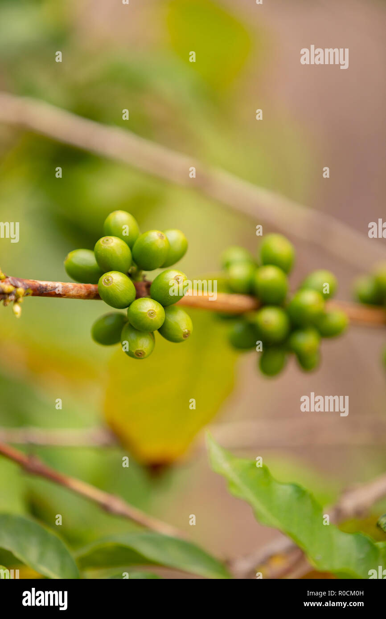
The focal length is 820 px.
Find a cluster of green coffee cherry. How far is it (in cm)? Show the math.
Location: (121, 278)
Edges: (114, 212), (152, 350)
Apparent span = sqrt((152 - 114)^2 + (350 - 212)^2) = 143 px
Physical span ≈ 4.8 cm
Distance from the camera = focal length * physical span / apparent span = 820 * 4.8 / 143 = 27.5 cm
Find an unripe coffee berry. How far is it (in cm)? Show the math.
Location: (150, 250)
Edges: (141, 268), (160, 230)
Apparent span = sqrt((160 - 141)^2 + (268 - 230)^2) = 42 px
Physical span ≈ 1.4 cm
Distance from the camera = focal length * physical span / apparent span = 820 * 1.4 / 42 = 27.3 cm
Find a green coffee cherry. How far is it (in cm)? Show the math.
Location: (117, 290)
Edges: (102, 274), (129, 304)
Apparent span = sqrt((129 - 102)^2 + (304 - 274)^2) = 40 px
Physical span ≈ 1.3 cm
Distance from the camera = focal length * physical span / apparent span = 820 * 1.3 / 40 = 26.6 cm
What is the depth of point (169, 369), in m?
0.39
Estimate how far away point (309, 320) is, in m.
0.34
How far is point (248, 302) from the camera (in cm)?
33.7
